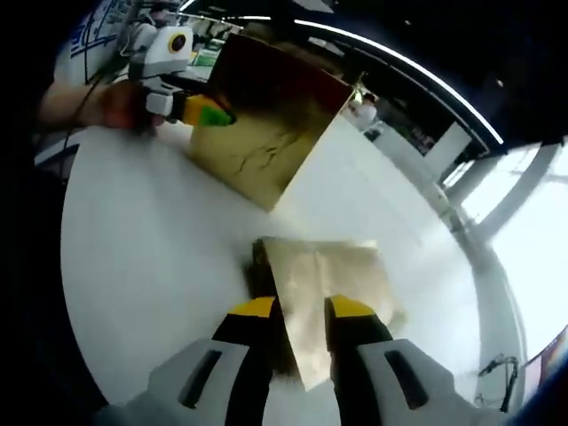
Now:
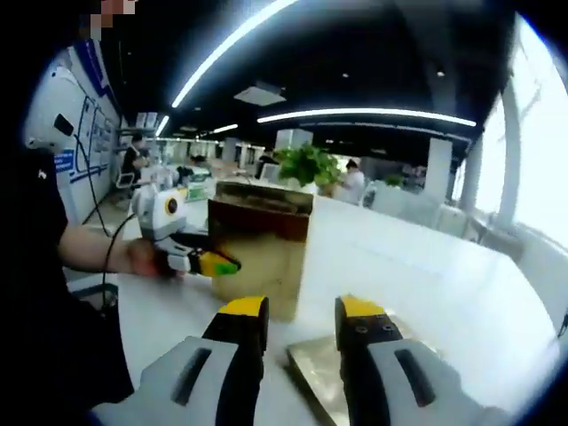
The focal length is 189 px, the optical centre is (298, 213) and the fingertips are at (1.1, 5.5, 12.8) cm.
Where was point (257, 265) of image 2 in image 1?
[256, 126]
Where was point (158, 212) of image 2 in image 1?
[158, 46]
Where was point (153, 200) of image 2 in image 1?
[157, 33]
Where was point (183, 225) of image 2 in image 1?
[181, 69]
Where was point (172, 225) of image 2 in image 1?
[169, 65]
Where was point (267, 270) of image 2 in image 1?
[265, 135]
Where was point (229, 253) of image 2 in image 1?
[226, 102]
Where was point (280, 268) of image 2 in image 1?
[281, 137]
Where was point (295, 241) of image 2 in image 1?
[321, 110]
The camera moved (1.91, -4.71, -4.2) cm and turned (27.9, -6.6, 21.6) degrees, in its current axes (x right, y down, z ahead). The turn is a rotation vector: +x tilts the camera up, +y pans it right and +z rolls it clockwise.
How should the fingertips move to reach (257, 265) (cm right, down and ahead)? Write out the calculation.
Match in image 1: (256, 126)
Lens distortion: too large to triangulate
Depth by eye: about 21.6 cm
Right of the camera: about -4.9 cm
Down from the camera: about 6.3 cm
Offset = (right, down, depth) - fingertips = (-4.9, 6.3, 21.6) - (1.1, 5.5, 12.8) = (-6.0, 0.8, 8.8) cm
Between the fingers? no
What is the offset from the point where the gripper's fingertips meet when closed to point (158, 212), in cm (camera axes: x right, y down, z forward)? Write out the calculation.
Match in image 1: (158, 46)
Lens distortion: too large to triangulate
Depth by eye: about 21.3 cm
Right of the camera: about -19.9 cm
Down from the camera: about -0.1 cm
Offset = (right, down, depth) - fingertips = (-19.9, -0.1, 21.3) - (1.1, 5.5, 12.8) = (-21.0, -5.6, 8.5) cm
Between the fingers? no
